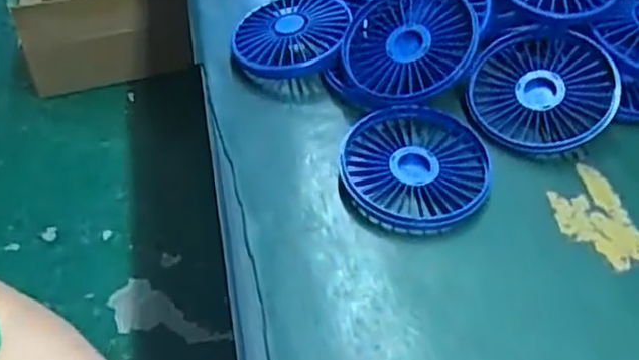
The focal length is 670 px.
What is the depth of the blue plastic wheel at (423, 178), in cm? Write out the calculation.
Endpoints: (338, 169), (490, 169)
Physical span ≈ 9.2 cm
Span in pixels = 490 - 338 = 152 px
Depth = focal length × physical span / span in pixels = 670 × 9.2 / 152 = 40.6 cm
